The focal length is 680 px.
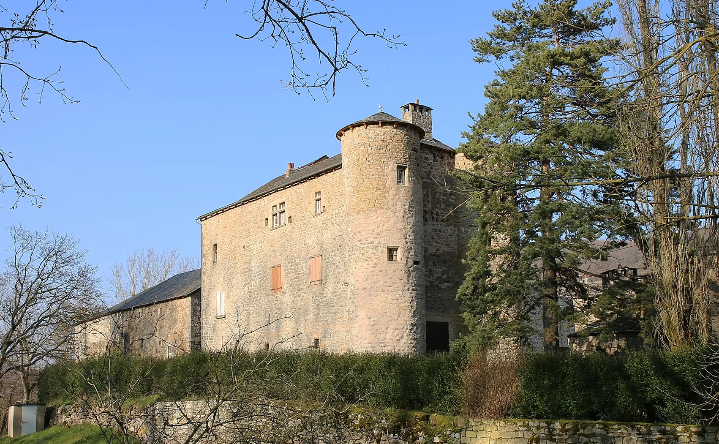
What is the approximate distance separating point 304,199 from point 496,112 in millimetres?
10027

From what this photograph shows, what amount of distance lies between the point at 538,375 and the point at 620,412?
1720 millimetres

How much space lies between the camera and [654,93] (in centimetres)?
709

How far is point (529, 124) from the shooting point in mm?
19549

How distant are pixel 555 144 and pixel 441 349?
8612mm

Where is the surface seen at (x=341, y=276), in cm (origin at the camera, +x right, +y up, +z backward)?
(-65, -198, -2481)

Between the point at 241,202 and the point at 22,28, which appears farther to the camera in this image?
the point at 241,202

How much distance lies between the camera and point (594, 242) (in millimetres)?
21299

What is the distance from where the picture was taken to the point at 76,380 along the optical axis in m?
20.6

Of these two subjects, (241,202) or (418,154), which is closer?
(418,154)

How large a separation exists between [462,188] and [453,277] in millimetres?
3867

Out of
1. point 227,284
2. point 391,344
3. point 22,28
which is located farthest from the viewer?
point 227,284

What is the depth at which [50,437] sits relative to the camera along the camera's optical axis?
25.3 metres

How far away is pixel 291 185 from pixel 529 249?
1219 centimetres

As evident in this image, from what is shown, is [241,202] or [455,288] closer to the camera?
[455,288]

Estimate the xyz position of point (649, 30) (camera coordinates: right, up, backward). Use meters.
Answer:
(5.20, 3.43, -12.14)

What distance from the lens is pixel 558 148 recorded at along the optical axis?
1890 centimetres

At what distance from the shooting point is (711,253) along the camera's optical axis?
14.2 m

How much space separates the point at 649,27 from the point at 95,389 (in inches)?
302

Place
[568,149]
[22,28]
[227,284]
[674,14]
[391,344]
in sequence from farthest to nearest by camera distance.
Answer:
[227,284] > [391,344] > [568,149] > [674,14] > [22,28]

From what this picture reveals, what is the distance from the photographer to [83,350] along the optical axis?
2712 cm

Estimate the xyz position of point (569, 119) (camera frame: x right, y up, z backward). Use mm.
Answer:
(2274, 1108, -7356)

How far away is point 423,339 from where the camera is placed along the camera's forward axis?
75.1ft
